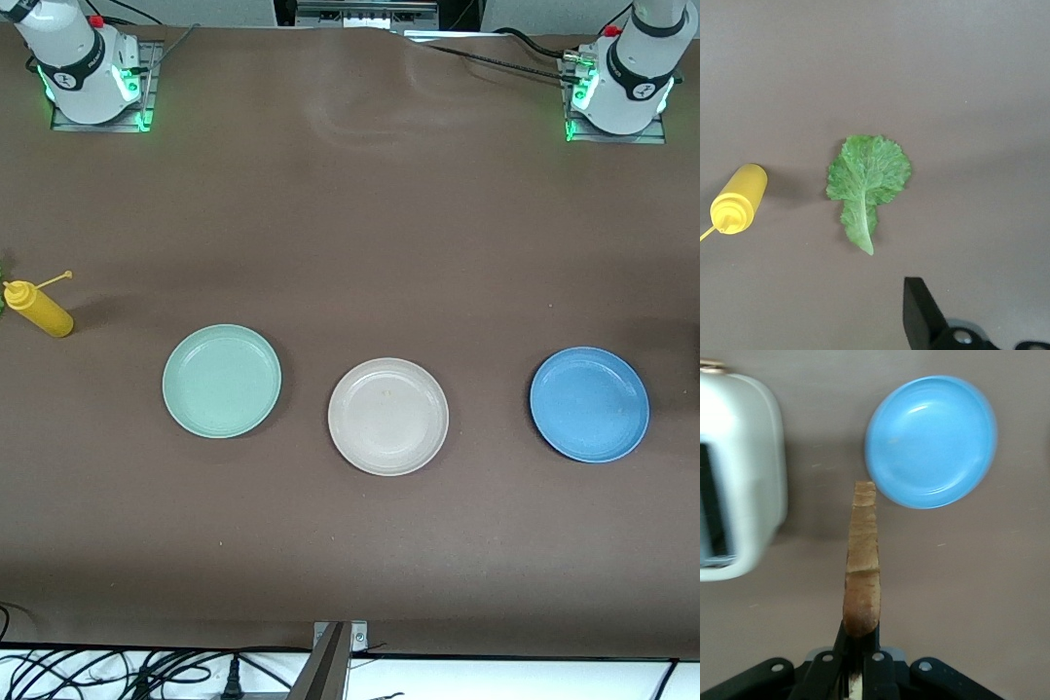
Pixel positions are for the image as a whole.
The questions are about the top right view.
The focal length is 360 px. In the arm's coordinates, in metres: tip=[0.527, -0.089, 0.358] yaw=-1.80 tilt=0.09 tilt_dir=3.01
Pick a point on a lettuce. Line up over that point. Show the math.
Lettuce: at (867, 178)
Where the gripper would land: (813, 146)
Error right in the picture ≈ 0.076 m
Error up in the picture ≈ -0.043 m
Picture right, in the arm's axes = (cos(yaw), sin(yaw)) = (cos(-1.80), sin(-1.80)) = (-0.227, -0.974)
Picture up, in the arm's axes = (-sin(yaw), cos(yaw)) = (0.974, -0.227)
Move = error right · picture right + error up · picture up = 0.076 · (-0.227, -0.974) + (-0.043) · (0.974, -0.227) = (-0.059, -0.064) m
Goal = tip + move = (0.527, -0.089) + (-0.059, -0.064) = (0.468, -0.153) m
Distance to move = √((-0.059)² + (-0.064)²) = 0.087 m
Lined up to begin with (within 0.02 m)? 0.087 ≥ 0.02, so no
